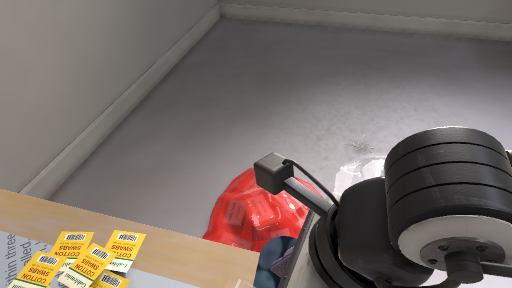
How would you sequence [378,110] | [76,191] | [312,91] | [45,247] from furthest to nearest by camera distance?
1. [312,91]
2. [378,110]
3. [76,191]
4. [45,247]

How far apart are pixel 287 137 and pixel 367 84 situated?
59.0 cm

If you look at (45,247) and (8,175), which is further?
(8,175)

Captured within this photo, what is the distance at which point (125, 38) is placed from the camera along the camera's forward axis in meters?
1.510

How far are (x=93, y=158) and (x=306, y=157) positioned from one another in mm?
857

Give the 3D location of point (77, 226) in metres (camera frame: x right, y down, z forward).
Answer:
(-0.242, 0.112, 0.461)

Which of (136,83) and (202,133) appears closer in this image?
(202,133)

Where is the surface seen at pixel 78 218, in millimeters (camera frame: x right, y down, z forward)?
(-246, 103, 471)

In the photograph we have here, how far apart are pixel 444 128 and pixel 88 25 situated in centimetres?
140.0

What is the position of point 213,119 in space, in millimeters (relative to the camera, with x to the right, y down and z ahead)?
(-193, -111, 1546)

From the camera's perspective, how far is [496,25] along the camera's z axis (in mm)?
2000

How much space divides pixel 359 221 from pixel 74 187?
1280 millimetres

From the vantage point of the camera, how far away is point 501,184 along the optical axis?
16.2 centimetres

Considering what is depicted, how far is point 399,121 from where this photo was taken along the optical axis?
149.2 centimetres

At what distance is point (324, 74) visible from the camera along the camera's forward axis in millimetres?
1813

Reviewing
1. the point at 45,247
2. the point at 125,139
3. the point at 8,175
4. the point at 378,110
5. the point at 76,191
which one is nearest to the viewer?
the point at 45,247

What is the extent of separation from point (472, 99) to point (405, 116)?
14.59 inches

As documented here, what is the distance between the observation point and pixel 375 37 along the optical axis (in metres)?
2.133

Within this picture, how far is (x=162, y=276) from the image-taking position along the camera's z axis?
40.3 cm

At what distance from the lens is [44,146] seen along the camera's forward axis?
1.188 meters

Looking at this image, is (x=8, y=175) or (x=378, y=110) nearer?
(x=8, y=175)

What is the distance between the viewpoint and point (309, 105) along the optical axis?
63.15 inches

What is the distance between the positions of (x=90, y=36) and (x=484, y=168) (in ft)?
4.696
